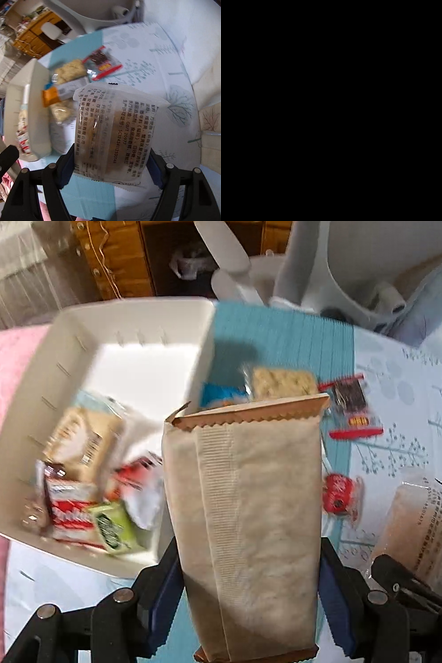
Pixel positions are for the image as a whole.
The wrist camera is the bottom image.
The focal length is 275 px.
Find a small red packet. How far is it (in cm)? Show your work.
Position in the image: (340, 494)
Endpoints: (339, 516), (345, 476)
Apparent size = √((345 - 339)² + (516 - 476)²) = 40 px
Physical size ≈ 4.4 cm
Distance = focal length × physical size / apparent size = 275 × 4.4 / 40 = 30.2 cm
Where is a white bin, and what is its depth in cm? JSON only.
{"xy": [25, 421], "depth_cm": 27.3}
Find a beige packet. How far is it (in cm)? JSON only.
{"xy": [84, 436], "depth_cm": 28.6}
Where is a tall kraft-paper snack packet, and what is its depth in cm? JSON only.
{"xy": [248, 494], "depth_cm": 9.2}
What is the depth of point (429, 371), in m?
0.377
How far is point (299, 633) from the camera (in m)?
0.105
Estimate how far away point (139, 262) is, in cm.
87.3
